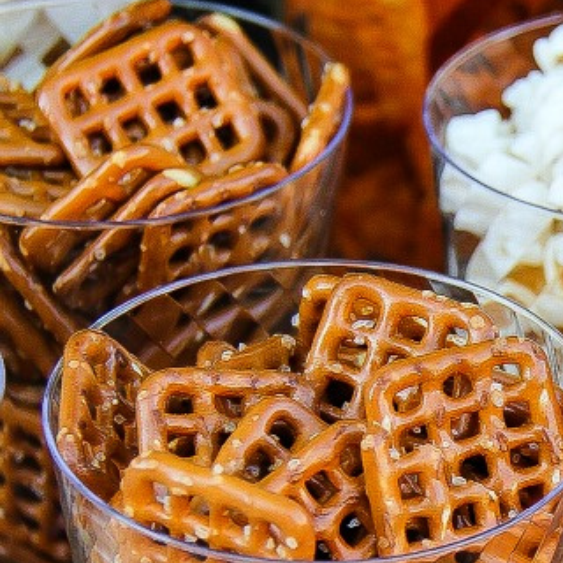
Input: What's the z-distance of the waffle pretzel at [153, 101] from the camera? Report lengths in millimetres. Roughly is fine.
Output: 465 millimetres
